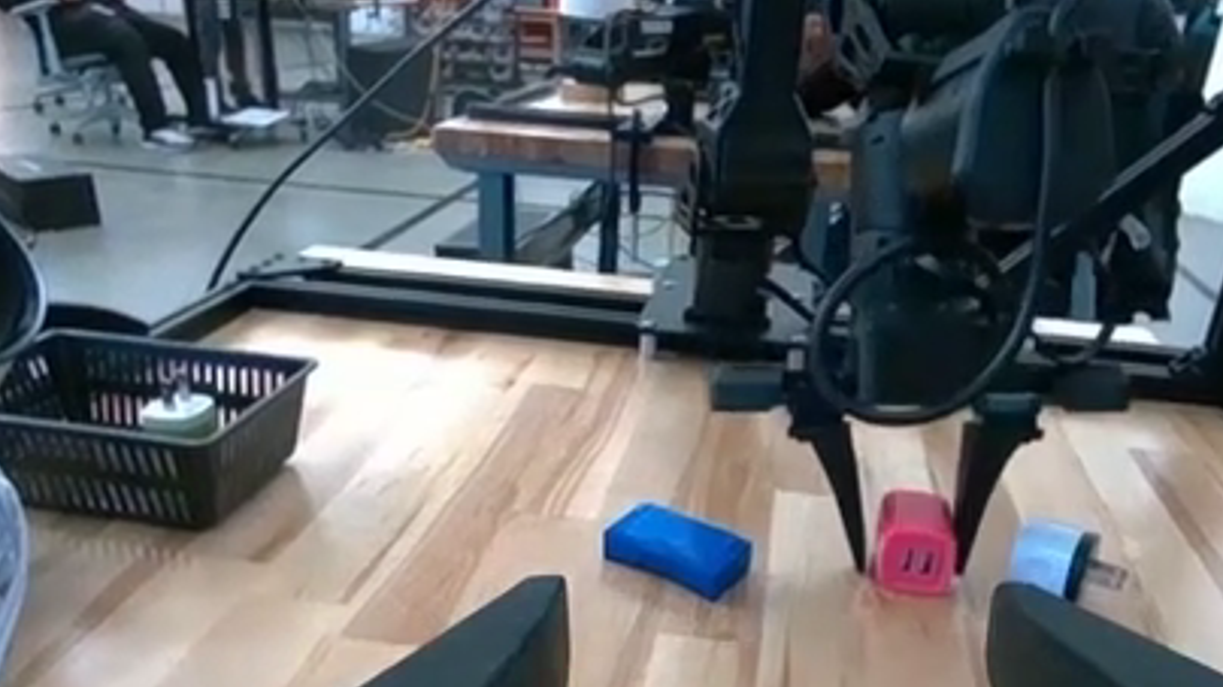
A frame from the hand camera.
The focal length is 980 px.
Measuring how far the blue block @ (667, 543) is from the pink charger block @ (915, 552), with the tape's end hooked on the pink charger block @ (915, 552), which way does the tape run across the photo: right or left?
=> left
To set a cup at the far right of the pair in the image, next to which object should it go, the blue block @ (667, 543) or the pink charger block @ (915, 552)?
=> the pink charger block
